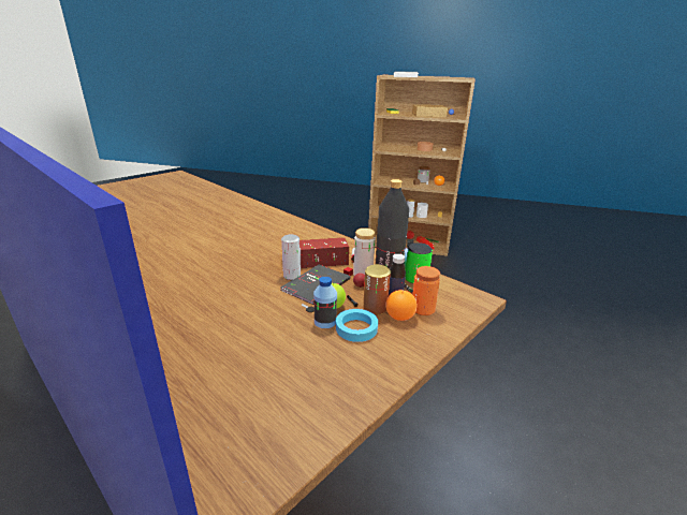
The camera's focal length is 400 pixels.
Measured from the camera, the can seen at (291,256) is 118.2 cm away.
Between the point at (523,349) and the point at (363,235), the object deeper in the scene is the point at (523,349).
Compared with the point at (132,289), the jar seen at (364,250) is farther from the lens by 86.8 cm.
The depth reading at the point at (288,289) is 115.7 cm.
